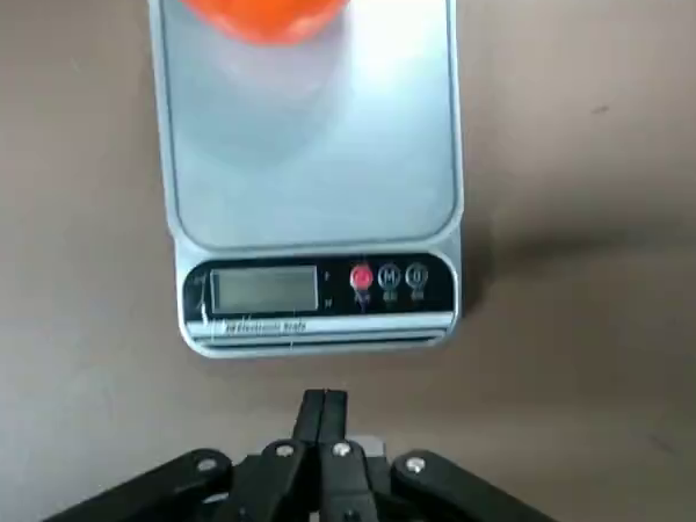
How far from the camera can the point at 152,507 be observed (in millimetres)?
89

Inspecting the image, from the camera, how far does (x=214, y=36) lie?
0.704 ft

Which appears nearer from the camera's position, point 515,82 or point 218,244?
point 218,244

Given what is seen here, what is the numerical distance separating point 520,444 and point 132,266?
0.250 metres

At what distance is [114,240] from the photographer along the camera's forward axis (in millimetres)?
251

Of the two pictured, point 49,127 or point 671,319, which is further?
point 671,319

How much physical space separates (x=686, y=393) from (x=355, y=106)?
0.858 ft

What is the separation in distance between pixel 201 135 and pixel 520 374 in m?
0.220

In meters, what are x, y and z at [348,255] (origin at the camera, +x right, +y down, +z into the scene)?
(0.000, -0.003, 0.239)

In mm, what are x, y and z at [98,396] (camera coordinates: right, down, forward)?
(-143, 77, 255)

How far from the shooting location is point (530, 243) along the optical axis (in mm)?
261

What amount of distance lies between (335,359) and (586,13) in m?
0.244

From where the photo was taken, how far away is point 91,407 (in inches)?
10.05

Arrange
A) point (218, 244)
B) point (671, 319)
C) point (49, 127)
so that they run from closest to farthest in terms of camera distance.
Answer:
1. point (218, 244)
2. point (49, 127)
3. point (671, 319)

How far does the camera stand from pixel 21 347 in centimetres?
25.2

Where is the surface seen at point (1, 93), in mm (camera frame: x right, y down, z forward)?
(-187, -91, 244)

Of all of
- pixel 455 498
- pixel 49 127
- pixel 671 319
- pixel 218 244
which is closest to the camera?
pixel 455 498

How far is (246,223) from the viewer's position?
221 millimetres

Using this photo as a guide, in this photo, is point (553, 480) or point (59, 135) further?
point (553, 480)

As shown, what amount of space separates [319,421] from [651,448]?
0.252m

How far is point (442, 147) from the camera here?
0.224m

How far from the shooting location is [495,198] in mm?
259

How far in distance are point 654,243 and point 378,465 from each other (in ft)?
0.795
